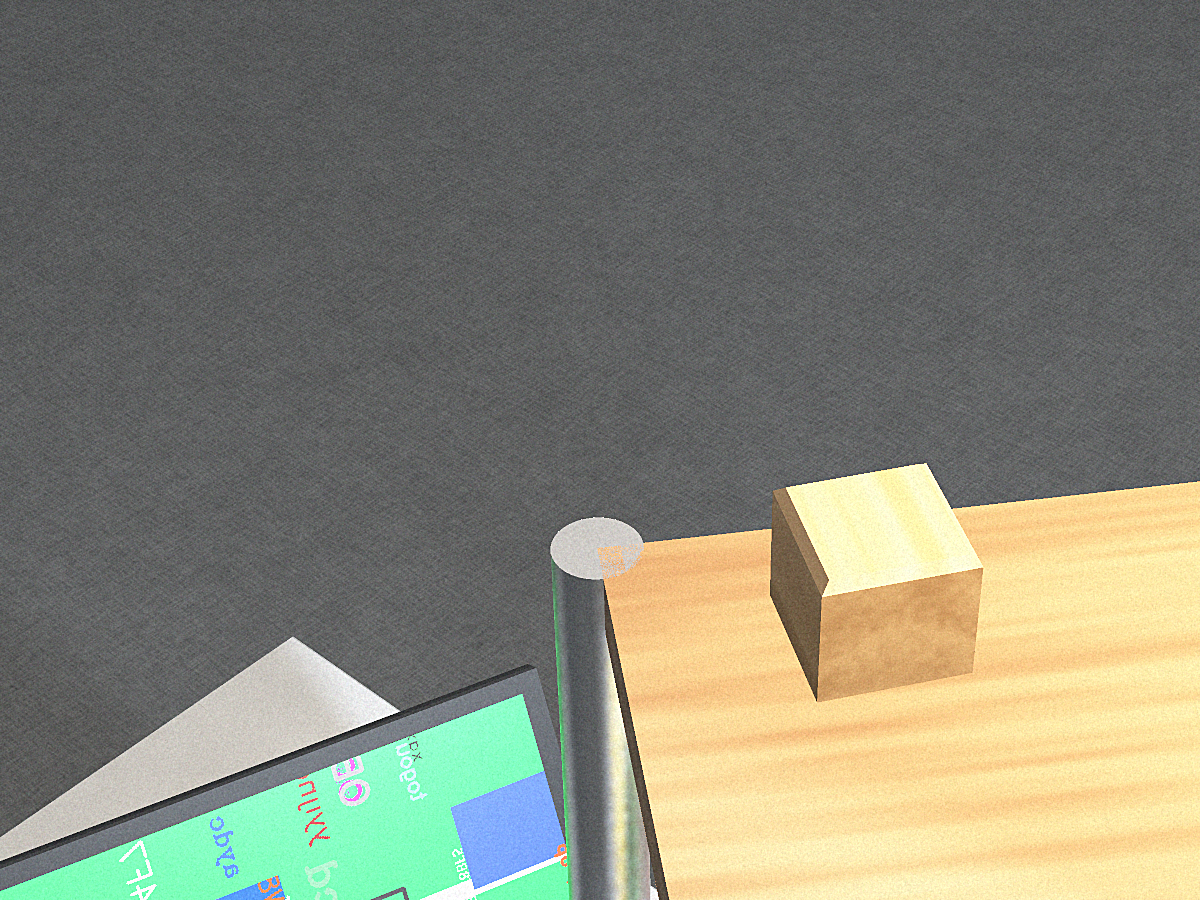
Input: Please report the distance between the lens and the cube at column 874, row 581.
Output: around 31.9 centimetres
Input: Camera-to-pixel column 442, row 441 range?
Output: around 241.8 centimetres
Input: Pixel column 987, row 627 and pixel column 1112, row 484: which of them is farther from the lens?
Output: pixel column 1112, row 484
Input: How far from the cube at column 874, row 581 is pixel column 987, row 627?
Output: around 3.2 centimetres
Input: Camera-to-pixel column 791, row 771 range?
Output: around 32.2 centimetres
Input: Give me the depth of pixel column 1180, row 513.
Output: around 36.2 centimetres
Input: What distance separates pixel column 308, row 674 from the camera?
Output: around 122.3 centimetres
